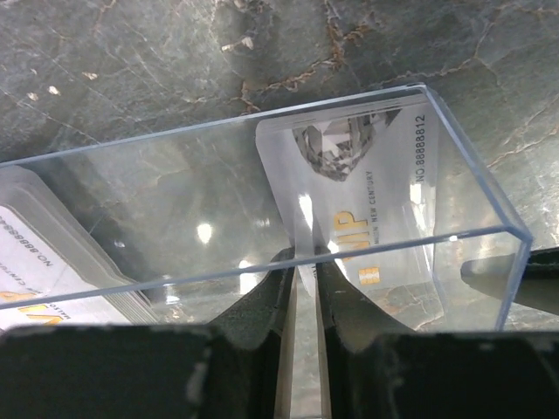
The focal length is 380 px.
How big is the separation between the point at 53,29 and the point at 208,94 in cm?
4.3

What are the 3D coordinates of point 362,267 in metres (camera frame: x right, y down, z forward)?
(0.038, 0.026, 0.170)

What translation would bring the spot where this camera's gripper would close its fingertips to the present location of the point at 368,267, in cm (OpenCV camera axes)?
(3.0, 0.8, 2.1)

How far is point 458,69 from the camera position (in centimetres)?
10.7

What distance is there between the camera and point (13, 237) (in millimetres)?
129

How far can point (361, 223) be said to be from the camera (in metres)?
0.14

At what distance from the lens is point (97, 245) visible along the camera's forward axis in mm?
158

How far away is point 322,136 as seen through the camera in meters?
0.12

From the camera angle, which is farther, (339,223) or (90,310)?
(90,310)

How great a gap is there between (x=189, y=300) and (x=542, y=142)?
0.17 meters

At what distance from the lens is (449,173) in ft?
0.43

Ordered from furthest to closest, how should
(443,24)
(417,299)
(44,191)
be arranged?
(417,299) → (44,191) → (443,24)

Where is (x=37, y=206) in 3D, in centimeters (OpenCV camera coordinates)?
(-7.8, -0.1, 12.8)

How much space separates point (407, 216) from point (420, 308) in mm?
79

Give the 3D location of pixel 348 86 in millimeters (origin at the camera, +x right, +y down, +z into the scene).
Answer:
(21, -37, 113)

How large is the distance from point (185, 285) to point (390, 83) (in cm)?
13.1

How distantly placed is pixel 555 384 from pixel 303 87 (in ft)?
0.33

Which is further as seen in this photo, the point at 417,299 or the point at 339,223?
the point at 417,299

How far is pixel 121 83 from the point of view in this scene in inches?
4.57

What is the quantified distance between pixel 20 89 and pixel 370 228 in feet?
0.40

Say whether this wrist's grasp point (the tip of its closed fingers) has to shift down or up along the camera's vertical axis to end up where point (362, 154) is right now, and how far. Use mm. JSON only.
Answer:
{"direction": "up", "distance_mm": 37}

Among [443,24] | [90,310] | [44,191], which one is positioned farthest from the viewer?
[90,310]

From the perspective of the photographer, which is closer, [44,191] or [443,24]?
[443,24]

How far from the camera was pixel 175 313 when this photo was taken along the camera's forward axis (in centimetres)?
20.1

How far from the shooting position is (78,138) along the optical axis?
130 mm

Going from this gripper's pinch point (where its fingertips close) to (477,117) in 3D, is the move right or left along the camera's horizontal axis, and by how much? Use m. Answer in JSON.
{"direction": "right", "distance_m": 0.053}

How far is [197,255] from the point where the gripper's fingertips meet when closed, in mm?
50
